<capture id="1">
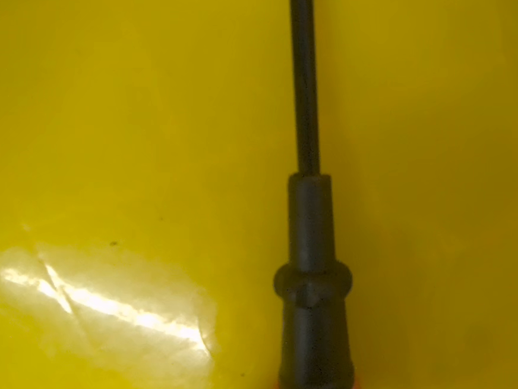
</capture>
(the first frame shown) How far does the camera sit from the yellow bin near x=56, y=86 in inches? I'd estimate 3.5 inches.
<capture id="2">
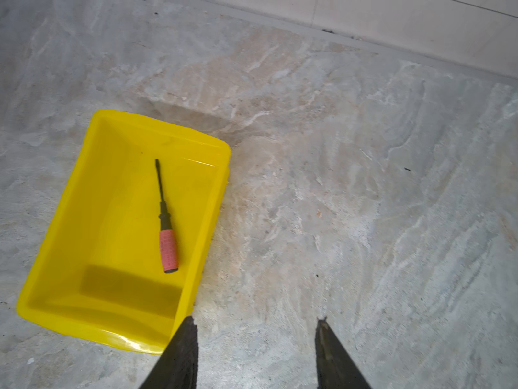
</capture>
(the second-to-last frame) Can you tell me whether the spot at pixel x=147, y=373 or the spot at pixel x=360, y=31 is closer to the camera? The spot at pixel x=360, y=31 is closer.
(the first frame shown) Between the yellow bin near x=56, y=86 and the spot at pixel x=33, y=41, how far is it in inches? ~0.3 inches
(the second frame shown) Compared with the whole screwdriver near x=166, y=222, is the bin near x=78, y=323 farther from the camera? no
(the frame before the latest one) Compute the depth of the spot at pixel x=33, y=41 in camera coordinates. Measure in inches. The spot at pixel x=33, y=41 sits about 3.5 inches away.
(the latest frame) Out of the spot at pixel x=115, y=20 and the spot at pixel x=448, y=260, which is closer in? the spot at pixel x=448, y=260
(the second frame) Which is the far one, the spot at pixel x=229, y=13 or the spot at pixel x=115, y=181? The spot at pixel x=229, y=13 lies farther out.
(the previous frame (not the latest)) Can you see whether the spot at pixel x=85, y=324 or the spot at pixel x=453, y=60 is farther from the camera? I'd go with the spot at pixel x=85, y=324.
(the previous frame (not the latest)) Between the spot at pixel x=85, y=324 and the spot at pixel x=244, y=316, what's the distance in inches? About 1.4 inches.
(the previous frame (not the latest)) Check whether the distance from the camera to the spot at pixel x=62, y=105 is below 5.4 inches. yes
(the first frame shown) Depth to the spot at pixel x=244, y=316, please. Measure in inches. Roughly 3.9 inches.
